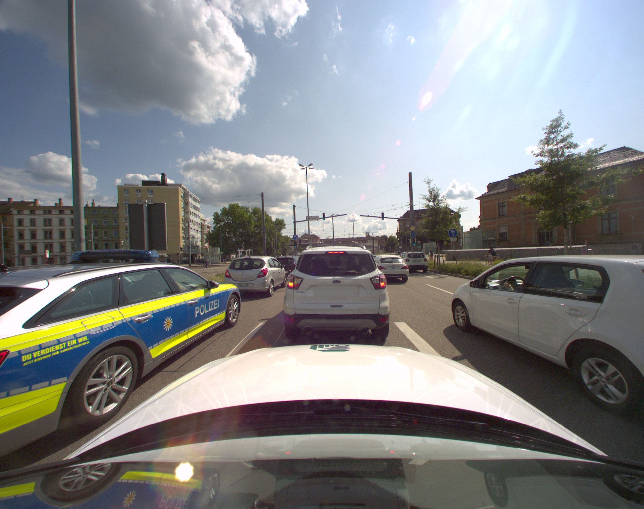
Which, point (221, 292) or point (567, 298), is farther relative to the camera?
point (221, 292)

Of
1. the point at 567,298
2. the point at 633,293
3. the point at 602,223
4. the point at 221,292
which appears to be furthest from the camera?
the point at 602,223

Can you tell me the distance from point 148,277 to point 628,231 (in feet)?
154

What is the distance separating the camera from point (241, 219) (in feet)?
251

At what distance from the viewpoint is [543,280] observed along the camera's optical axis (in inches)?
131

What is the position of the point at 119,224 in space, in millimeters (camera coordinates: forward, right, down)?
(67789, -58155, -8010)

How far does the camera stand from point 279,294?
8957 millimetres

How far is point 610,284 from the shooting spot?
2.36 metres

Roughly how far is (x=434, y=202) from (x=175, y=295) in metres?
20.6

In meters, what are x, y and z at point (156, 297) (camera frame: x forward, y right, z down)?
(3.24, -2.28, 0.59)

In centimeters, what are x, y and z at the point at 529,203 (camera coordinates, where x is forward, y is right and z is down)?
(939, 790, -191)

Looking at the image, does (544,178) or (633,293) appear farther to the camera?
(544,178)

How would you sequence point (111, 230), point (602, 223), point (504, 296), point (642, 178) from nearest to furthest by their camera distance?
point (504, 296), point (642, 178), point (602, 223), point (111, 230)

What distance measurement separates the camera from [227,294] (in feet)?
15.9

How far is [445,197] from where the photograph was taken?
62.3ft

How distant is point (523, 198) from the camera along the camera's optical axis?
31.2 ft

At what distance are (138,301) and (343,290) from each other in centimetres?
261

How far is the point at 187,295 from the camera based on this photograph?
3639mm

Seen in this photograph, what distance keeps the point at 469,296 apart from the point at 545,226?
304 inches

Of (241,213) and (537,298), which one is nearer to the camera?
(537,298)

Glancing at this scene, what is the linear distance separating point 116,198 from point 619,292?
9114cm

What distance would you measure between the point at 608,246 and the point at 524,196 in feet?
91.1

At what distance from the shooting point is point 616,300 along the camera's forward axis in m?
2.26
